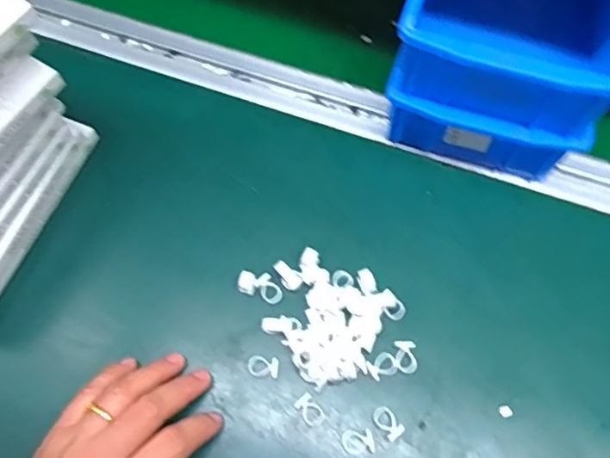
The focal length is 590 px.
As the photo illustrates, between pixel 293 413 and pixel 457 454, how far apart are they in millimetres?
103

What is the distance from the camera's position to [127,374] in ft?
1.168

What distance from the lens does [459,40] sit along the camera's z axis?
340 mm

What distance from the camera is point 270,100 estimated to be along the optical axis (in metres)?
0.467

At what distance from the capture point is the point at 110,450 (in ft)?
1.050

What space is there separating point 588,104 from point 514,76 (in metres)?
0.045

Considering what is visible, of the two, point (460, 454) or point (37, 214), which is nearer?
point (460, 454)

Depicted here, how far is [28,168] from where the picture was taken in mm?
380

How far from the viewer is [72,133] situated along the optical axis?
1.336ft

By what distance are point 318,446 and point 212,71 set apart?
0.291 m

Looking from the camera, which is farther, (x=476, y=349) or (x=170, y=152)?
(x=170, y=152)

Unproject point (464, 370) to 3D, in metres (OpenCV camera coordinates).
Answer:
(0.102, 0.090, 0.379)

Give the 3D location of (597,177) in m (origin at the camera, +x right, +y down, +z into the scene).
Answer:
(0.214, -0.038, 0.435)

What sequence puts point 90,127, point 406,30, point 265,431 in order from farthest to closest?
point 90,127, point 265,431, point 406,30

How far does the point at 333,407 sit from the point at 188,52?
0.296m

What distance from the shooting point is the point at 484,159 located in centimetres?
42.1

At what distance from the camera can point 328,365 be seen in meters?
0.367

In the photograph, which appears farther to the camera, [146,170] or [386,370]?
[146,170]

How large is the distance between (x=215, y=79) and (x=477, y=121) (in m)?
0.205

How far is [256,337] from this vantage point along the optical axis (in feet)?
1.255

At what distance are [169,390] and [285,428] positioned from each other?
7.5 centimetres

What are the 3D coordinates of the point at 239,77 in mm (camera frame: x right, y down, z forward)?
(-52, -120, 470)

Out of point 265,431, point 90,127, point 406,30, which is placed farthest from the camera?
point 90,127
